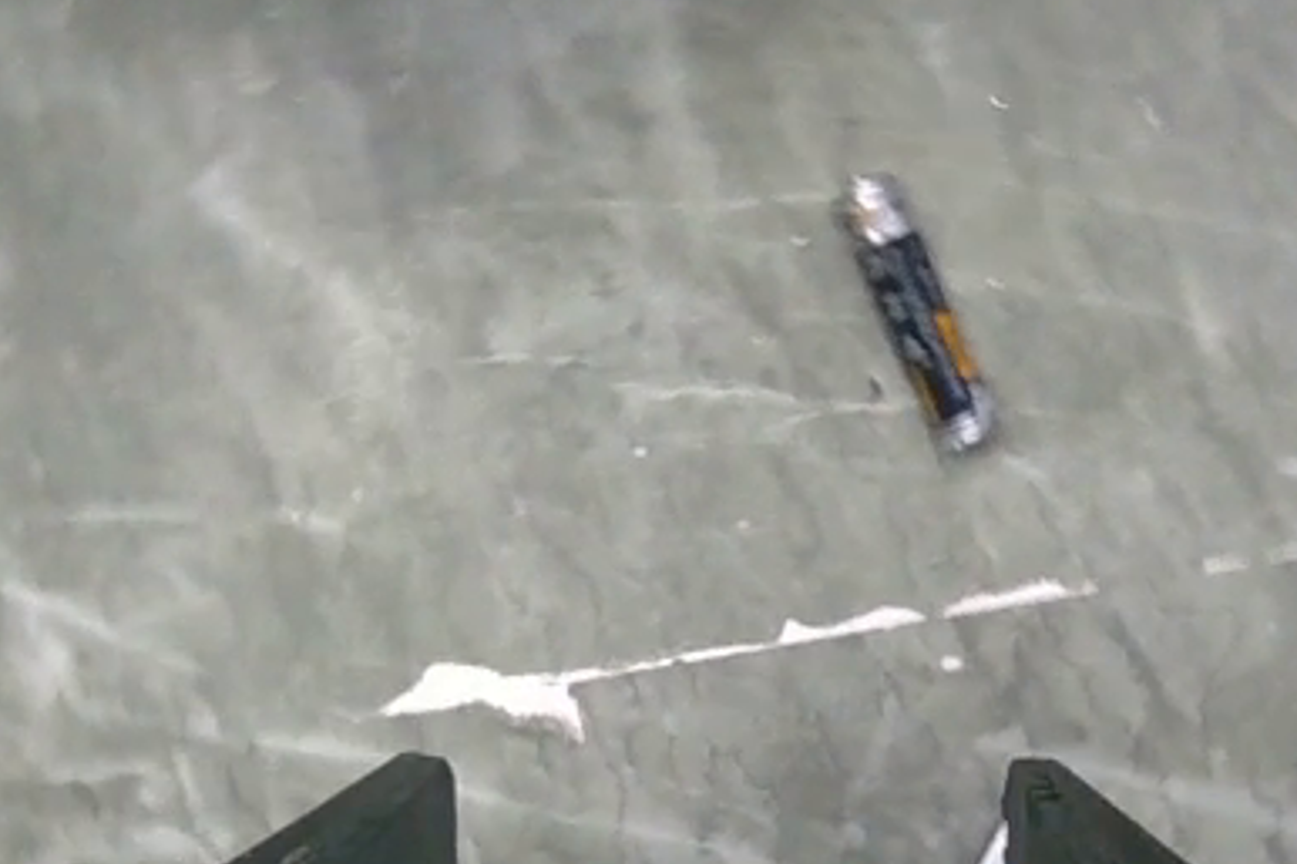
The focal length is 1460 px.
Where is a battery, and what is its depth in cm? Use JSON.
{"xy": [871, 206], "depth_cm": 21.5}
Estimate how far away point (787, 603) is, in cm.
23.0
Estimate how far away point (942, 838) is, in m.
0.234
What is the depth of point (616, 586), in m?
0.231
